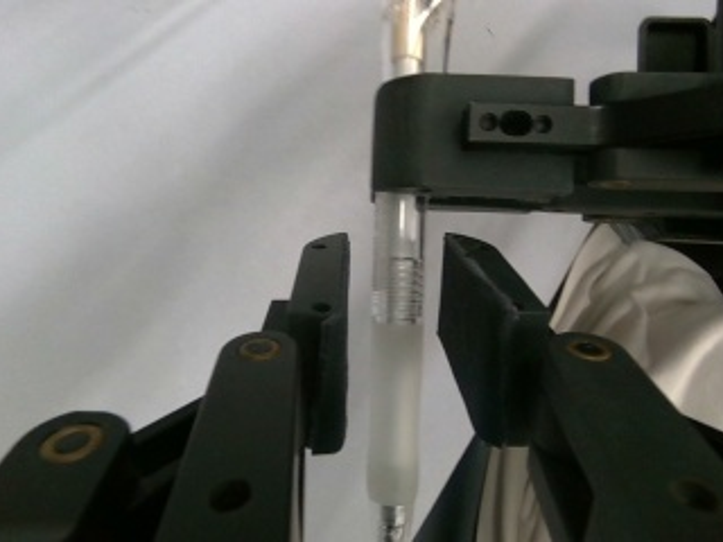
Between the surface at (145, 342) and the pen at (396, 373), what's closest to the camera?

the pen at (396, 373)

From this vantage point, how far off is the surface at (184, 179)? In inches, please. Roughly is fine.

7 inches

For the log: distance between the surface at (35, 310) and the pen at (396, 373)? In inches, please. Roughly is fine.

5 inches

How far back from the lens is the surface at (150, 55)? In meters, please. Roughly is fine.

0.17 meters

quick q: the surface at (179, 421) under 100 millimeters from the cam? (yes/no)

yes

